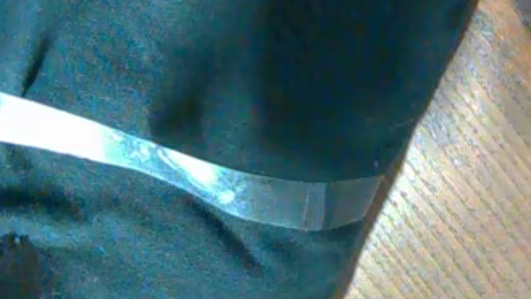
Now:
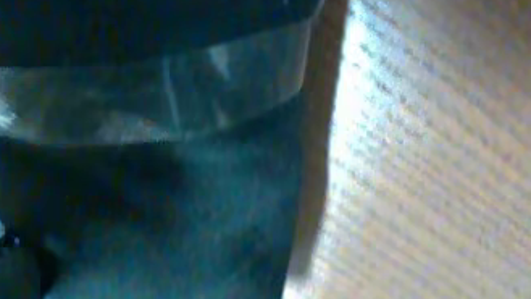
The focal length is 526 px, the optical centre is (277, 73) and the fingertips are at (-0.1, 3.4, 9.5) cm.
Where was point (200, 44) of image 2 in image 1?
[334, 178]
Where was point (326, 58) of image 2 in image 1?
[381, 198]
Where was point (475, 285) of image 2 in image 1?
out of view
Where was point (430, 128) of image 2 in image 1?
[433, 259]
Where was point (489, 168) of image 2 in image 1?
[466, 298]
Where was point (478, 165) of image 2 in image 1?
[459, 293]
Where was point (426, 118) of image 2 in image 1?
[432, 252]
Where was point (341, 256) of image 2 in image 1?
out of view
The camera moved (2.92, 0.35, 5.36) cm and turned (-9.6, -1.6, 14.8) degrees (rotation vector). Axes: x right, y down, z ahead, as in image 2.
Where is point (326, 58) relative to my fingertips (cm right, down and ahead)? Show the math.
In image 1: (381, 198)
Lens distortion: small
Without the rotation = (381, 198) rotated by (9.6, 1.6, -14.8) degrees = (411, 77)
Parallax in x = 411 − 326 = 85 px
Pixels from centre = 411 − 277 = 134 px
Depth = (focal length × move right − pixels from centre × move ahead) / parallax = (526 × 2.92 − 134 × 5.36) / 85 = (1535.92 − 718.24) / 85 = 817.68 / 85 = 9.6 cm
Right of the camera = (x − centre x) × depth / focal length = (326 − 277) × 9.6 / 526 = 0.9 cm
Down from the camera = (y − centre y) × depth / focal length = (58 − 73) × 9.6 / 526 = -0.3 cm
From the fingertips = (right, down, depth) − fingertips = (0.9, -0.3, 9.6) − (-0.1, 3.4, 9.5) = (1.0, -3.7, 0.1) cm
Between the fingers? no
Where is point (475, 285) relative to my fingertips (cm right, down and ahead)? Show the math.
In image 1: out of view, so can't triangulate
Depth ≈ 12.5 cm
Right of the camera = (x − centre x) × depth / focal length = (475 − 277) × 12.5 / 526 = 4.7 cm
Down from the camera = (y − centre y) × depth / focal length = (285 − 73) × 12.5 / 526 = 5.0 cm
From the fingertips = (right, down, depth) − fingertips = (4.7, 5.0, 12.5) − (-0.1, 3.4, 9.5) = (4.8, 1.6, 3.0) cm
Between the fingers? no
